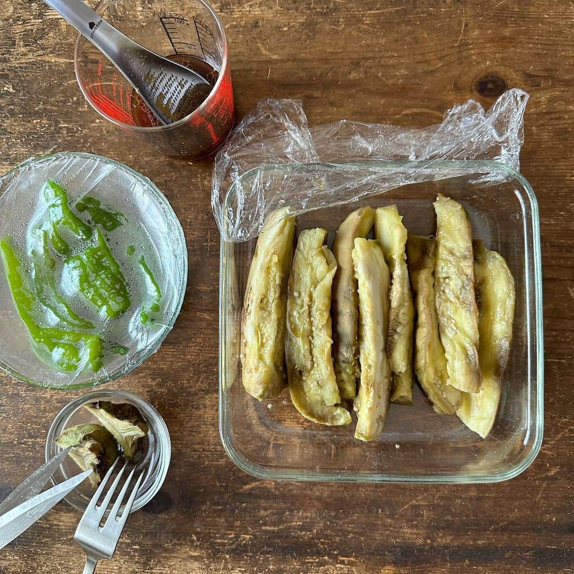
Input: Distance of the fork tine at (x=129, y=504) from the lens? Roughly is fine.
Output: 42 cm, roughly.
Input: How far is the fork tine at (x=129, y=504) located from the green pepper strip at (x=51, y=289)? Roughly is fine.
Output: Close to 13 cm.
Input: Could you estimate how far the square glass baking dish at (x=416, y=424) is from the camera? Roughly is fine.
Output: Close to 44 cm.
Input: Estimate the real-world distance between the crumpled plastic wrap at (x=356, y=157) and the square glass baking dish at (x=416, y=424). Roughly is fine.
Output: Roughly 16 cm in a straight line.
